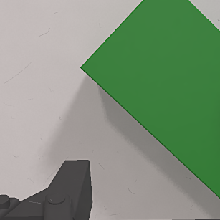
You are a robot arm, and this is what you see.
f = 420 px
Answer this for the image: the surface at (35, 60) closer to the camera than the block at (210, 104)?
no
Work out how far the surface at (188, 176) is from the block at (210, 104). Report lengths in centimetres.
5.9 cm
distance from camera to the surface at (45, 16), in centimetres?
22.0 cm
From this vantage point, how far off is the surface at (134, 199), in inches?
9.0 in
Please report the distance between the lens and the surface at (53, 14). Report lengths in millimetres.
219 mm
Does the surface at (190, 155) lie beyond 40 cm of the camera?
no
